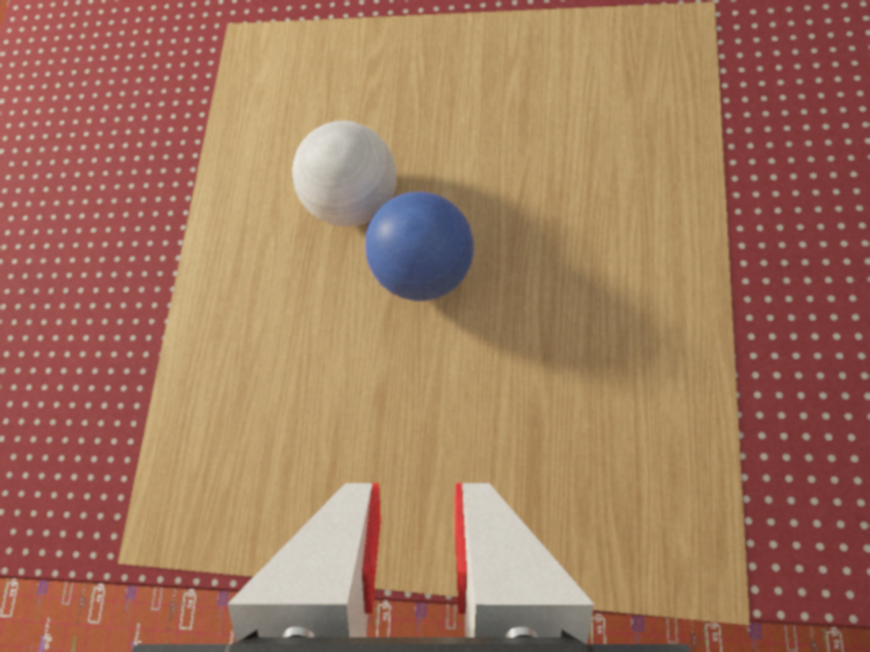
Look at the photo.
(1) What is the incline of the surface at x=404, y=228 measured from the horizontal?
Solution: 8°
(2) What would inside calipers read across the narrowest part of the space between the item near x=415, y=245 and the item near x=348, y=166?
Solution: 0.7 centimeters
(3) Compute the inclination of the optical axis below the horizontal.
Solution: 71°
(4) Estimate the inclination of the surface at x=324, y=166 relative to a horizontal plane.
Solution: 22°
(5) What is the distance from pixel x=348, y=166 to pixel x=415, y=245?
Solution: 6.9 centimeters
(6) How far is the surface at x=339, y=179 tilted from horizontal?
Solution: 37°
